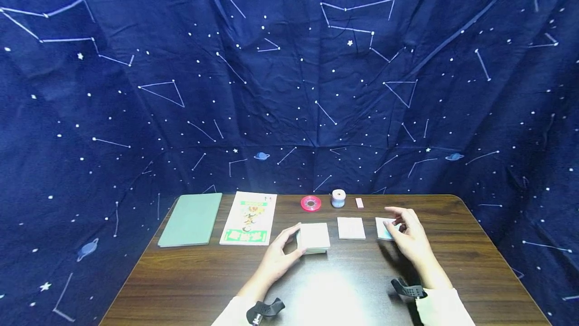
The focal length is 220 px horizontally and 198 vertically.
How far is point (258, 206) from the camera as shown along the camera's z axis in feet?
2.49

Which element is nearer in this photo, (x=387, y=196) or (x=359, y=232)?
(x=359, y=232)

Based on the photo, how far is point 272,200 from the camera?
0.78 m

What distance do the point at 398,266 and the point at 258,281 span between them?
0.38 metres

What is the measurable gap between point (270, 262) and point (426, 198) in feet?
1.93

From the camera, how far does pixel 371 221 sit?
27.52 inches

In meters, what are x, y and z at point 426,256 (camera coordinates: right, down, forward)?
(0.291, 0.233, 0.501)

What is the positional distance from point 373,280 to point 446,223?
328 mm

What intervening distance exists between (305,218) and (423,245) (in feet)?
1.13

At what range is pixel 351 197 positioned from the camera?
77.9 cm

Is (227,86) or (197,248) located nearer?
(227,86)

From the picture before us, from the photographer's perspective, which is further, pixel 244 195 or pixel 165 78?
pixel 244 195

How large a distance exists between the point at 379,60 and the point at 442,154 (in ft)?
1.31

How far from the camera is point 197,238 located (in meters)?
0.65

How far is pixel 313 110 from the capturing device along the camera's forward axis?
623 millimetres

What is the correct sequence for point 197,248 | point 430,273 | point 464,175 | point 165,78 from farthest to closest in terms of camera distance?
point 464,175, point 197,248, point 165,78, point 430,273

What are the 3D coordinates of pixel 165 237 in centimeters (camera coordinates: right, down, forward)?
(-39.7, 24.4, 65.9)

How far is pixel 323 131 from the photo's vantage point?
659 mm

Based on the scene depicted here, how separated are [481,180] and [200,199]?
3.111ft

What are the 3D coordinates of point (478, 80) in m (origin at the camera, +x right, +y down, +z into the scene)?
(0.461, -0.235, 0.566)

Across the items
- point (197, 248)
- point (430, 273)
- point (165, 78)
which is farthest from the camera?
point (197, 248)

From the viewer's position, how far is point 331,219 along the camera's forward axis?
723 millimetres

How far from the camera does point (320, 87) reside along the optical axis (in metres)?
0.58
